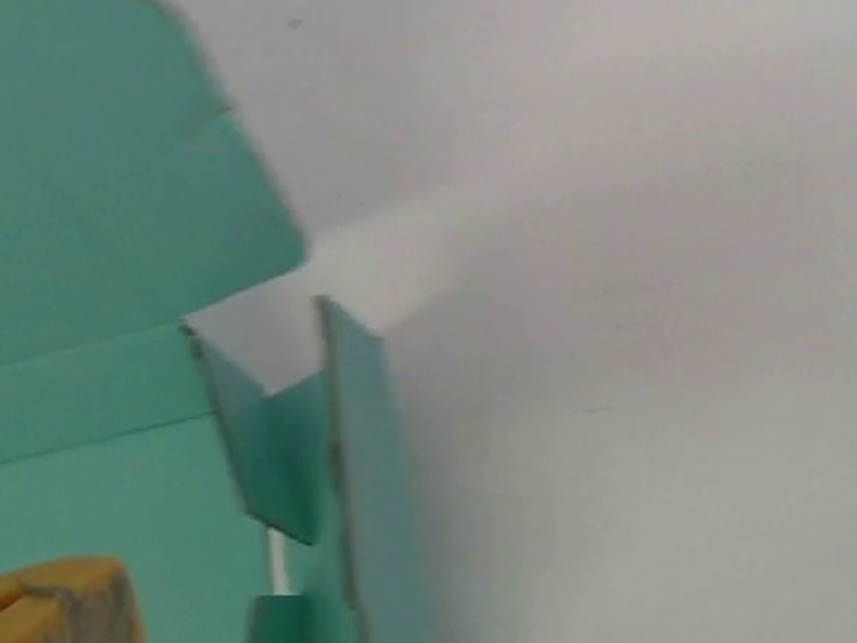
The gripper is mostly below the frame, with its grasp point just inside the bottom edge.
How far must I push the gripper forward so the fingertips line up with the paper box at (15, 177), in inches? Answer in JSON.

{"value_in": 3.5}

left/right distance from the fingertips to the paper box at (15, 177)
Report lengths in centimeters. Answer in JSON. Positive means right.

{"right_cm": -9.6}

